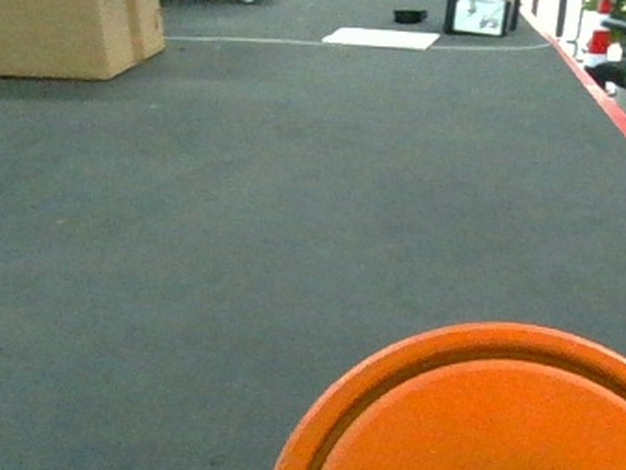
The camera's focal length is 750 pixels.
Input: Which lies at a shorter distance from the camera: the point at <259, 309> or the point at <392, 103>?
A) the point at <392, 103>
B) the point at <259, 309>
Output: B) the point at <259, 309>
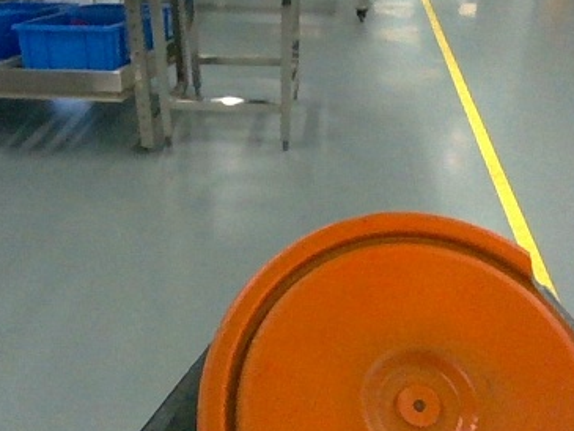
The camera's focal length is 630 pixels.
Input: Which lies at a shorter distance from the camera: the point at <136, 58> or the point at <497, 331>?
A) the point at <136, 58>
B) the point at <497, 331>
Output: B) the point at <497, 331>
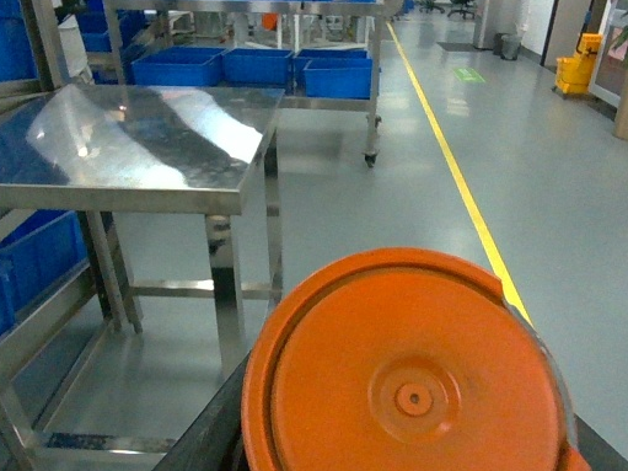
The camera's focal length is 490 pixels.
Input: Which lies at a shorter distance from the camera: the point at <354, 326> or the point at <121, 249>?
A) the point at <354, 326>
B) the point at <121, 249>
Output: A) the point at <354, 326>
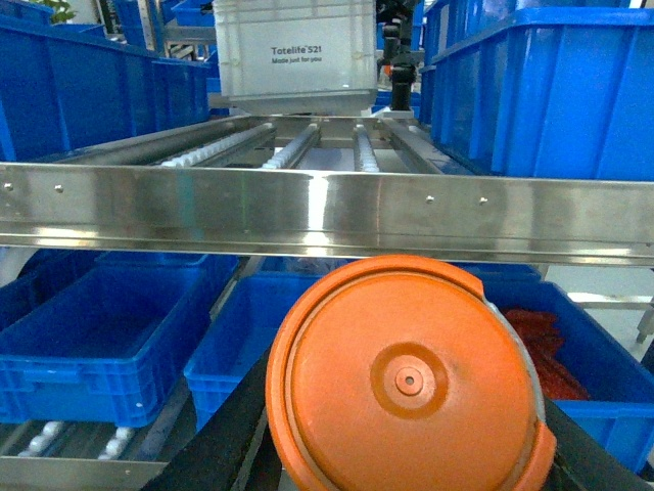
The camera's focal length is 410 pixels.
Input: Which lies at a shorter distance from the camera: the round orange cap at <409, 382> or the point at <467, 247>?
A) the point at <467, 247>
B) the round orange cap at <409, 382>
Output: B) the round orange cap at <409, 382>
